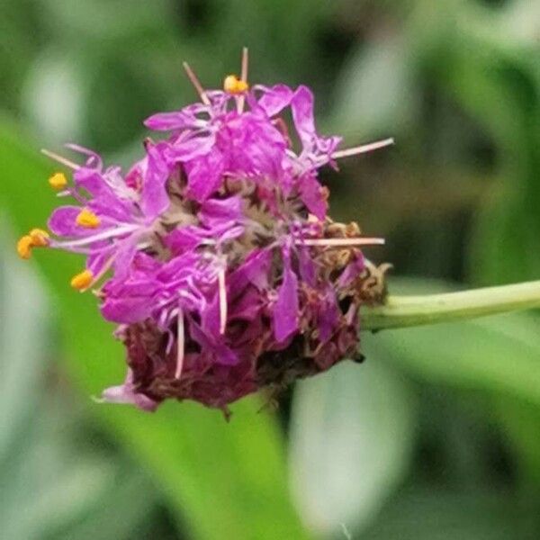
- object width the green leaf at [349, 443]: 0.9 cm
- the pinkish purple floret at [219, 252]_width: 1.4 cm
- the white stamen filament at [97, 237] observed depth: 9.4 cm
